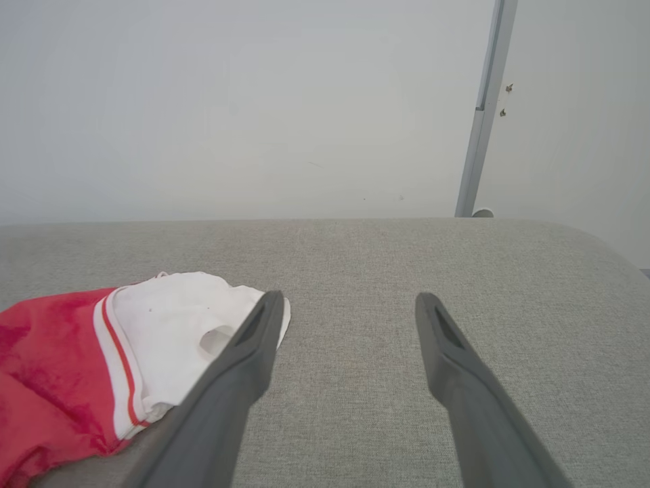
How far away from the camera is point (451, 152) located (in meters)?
0.531

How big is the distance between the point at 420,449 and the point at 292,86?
46.6cm

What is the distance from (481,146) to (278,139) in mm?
352

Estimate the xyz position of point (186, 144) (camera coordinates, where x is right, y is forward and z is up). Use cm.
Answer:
(-21.6, 53.8, 15.7)

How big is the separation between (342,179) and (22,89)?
491 mm

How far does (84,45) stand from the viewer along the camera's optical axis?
0.461 metres

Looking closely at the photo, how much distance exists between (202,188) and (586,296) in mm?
548

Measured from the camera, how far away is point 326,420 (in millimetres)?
208

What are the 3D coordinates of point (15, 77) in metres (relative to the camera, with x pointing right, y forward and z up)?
(-0.444, 0.487, 0.239)

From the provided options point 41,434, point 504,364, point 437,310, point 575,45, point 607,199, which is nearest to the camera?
point 437,310

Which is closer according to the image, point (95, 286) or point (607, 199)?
point (95, 286)

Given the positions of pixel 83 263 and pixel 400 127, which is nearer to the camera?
pixel 83 263

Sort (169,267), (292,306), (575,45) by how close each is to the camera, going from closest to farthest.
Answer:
(292,306) → (169,267) → (575,45)

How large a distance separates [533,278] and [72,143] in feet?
2.195

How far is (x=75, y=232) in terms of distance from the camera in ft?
1.399

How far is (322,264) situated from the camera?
33.5 cm

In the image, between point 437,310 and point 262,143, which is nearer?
point 437,310

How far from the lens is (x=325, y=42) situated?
1.485 feet

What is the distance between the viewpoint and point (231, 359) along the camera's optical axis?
0.269 feet

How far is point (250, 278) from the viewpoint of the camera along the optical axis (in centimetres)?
32.0

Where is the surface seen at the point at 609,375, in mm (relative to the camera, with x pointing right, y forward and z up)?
(203, 224, -94)

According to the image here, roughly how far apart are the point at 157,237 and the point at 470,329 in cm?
34.8

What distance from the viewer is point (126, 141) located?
537mm
